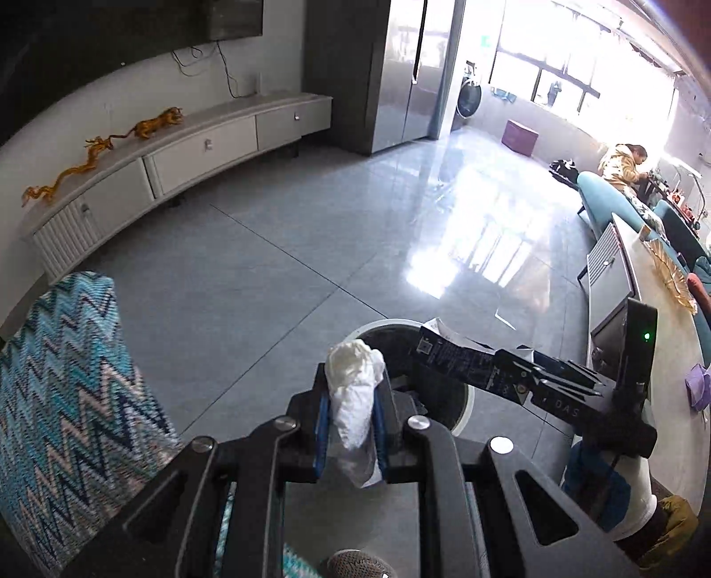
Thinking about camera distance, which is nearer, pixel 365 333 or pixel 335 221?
pixel 365 333

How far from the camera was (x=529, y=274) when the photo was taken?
40.65 inches

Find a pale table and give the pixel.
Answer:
(657, 355)

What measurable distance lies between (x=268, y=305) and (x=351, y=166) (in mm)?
1085

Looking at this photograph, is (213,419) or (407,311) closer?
(213,419)

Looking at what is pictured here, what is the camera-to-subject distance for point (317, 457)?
0.070 metres

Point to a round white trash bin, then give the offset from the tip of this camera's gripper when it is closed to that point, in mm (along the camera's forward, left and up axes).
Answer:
[465, 408], offset (261, -184, -142)

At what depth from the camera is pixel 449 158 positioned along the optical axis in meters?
1.787

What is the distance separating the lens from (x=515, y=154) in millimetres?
2381

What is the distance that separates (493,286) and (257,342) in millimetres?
864

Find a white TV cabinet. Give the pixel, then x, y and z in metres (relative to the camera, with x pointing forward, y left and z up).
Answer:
[200,150], at (0.981, 0.700, 0.688)

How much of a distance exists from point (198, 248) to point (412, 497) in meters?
1.099

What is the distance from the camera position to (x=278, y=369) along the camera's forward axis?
687 mm

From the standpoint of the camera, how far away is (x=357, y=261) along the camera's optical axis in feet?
3.175

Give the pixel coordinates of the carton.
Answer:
(453, 355)

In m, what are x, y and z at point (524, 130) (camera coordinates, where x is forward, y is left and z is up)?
(2.225, -1.996, 1.955)

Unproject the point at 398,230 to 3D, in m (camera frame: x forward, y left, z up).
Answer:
(1.108, -0.195, 0.290)

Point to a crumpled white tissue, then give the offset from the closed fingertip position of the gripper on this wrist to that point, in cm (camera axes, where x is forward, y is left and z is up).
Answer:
(355, 387), offset (-3.5, -0.2, 0.3)

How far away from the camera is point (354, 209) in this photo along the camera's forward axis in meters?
1.179

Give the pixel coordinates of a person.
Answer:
(622, 164)

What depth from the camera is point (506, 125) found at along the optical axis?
7.942 feet

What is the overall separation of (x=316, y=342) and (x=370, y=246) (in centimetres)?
45.5

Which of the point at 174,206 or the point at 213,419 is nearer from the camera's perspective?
the point at 213,419
